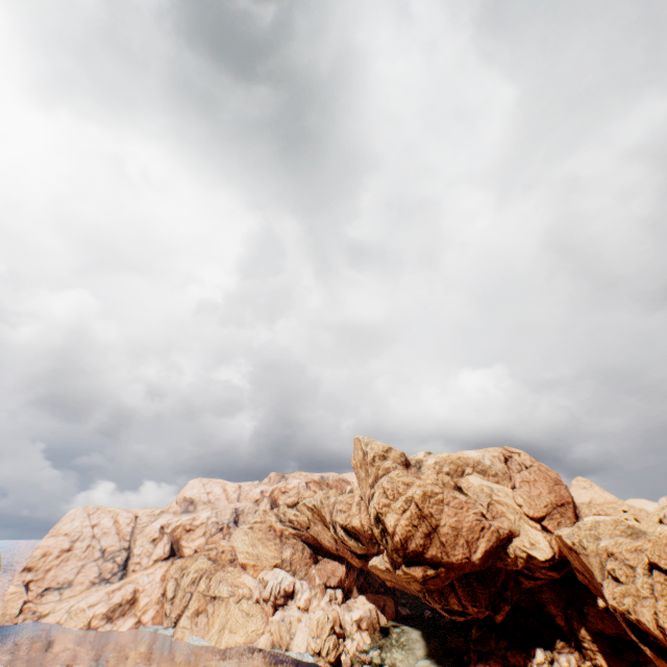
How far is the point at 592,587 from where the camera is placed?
2146 inches

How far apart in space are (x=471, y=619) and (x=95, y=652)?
270ft

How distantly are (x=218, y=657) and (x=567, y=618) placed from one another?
234 ft

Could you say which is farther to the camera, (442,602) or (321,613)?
(321,613)

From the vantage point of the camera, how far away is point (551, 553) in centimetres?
6047

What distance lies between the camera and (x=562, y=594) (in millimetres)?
67688

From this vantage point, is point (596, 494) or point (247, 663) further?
point (596, 494)

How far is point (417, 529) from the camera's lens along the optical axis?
196ft

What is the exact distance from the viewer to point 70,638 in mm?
77875

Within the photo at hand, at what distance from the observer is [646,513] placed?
237ft

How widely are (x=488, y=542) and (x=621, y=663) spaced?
32906mm

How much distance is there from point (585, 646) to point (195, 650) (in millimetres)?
79224

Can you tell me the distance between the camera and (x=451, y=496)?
63.6 meters

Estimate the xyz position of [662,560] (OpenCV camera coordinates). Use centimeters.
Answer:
(3777, 2604, 3831)

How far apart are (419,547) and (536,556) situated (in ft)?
71.2

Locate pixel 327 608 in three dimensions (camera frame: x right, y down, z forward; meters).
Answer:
(-1.36, 65.00, 78.94)

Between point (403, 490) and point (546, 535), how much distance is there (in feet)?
90.0

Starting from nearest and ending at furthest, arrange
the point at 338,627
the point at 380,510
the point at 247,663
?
the point at 380,510 → the point at 247,663 → the point at 338,627

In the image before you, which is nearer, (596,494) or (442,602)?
(442,602)

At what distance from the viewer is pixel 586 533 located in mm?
52031

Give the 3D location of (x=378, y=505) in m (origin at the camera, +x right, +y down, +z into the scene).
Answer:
(8.73, 33.20, 64.19)

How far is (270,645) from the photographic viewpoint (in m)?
76.2

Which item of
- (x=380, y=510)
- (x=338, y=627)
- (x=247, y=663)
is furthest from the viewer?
(x=338, y=627)
